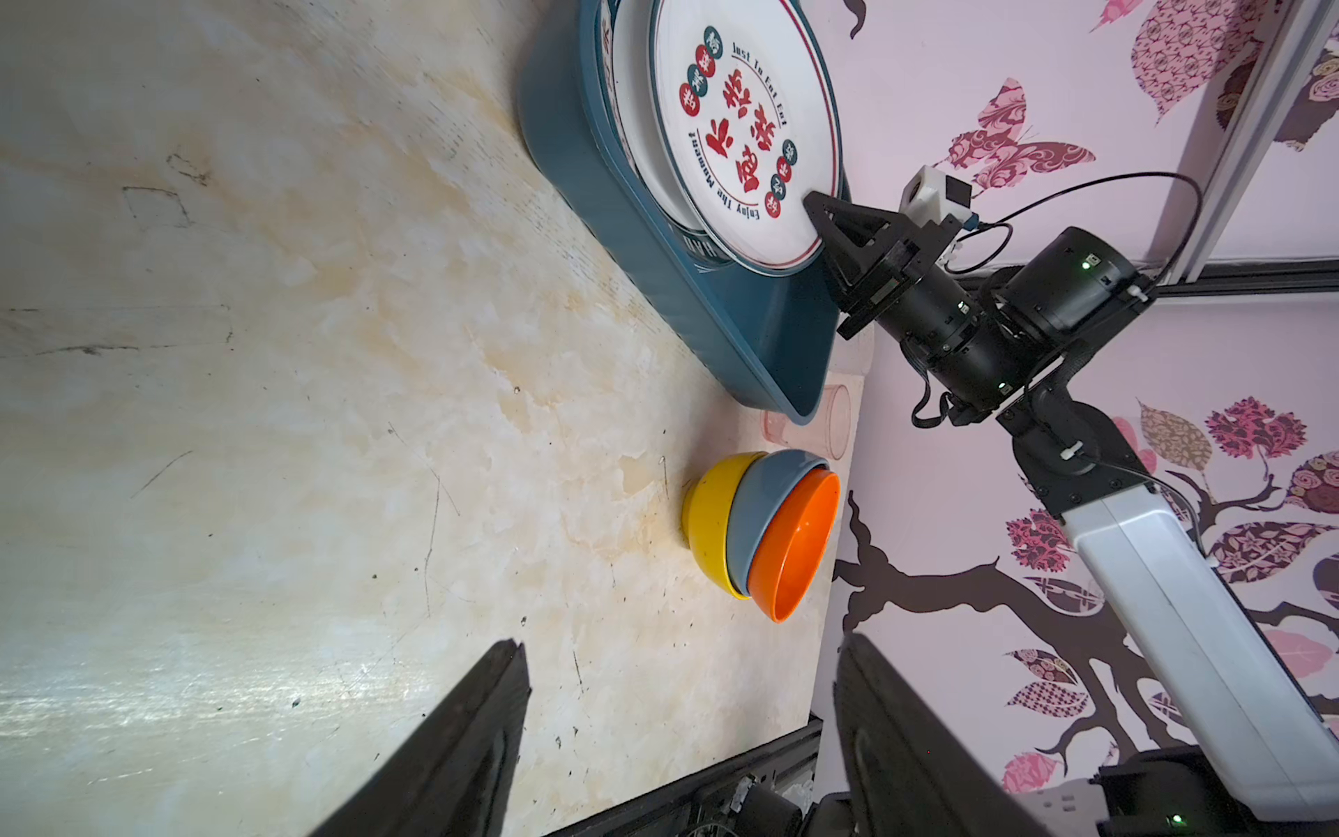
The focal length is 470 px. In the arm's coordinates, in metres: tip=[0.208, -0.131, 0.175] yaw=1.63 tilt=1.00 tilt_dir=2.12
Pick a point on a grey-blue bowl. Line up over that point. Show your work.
Grey-blue bowl: pixel (768, 492)
Spot straight below the gripper: (341, 517)
Offset right in the image ≈ 0.228 m
Offset up in the image ≈ -0.024 m (measured parallel to the ground, though from here the point appears above the landing spot)
Image right, in the arm's axes = (cos(yaw), sin(yaw)) = (cos(1.63), sin(1.63)) = (-0.059, 0.998)
Image up, in the arm's axes = (-sin(yaw), cos(yaw)) = (-0.998, -0.059)
Move = offset right × image right + offset up × image up = 0.228 × (-0.059, 0.998) + (-0.024) × (-0.998, -0.059) = (0.011, 0.229) m
Target = tip + move = (0.208, -0.131) + (0.011, 0.229) = (0.219, 0.098) m
Distance to move = √(0.011² + 0.229²) = 0.229 m
Lined up to begin with (within 0.02 m)? 0.229 ≥ 0.02, so no
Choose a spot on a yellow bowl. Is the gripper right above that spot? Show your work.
Yellow bowl: pixel (706, 522)
Spot straight below the gripper: (341, 517)
Offset right in the image ≈ 0.222 m
Offset up in the image ≈ -0.050 m
Image right, in the arm's axes = (cos(yaw), sin(yaw)) = (cos(1.63), sin(1.63)) = (-0.059, 0.998)
Image up, in the arm's axes = (-sin(yaw), cos(yaw)) = (-0.998, -0.059)
Move = offset right × image right + offset up × image up = 0.222 × (-0.059, 0.998) + (-0.050) × (-0.998, -0.059) = (0.037, 0.225) m
Target = tip + move = (0.208, -0.131) + (0.037, 0.225) = (0.245, 0.094) m
Distance to move = √(0.037² + 0.225²) = 0.228 m
Lined up (within 0.02 m)? 0.228 ≥ 0.02, so no
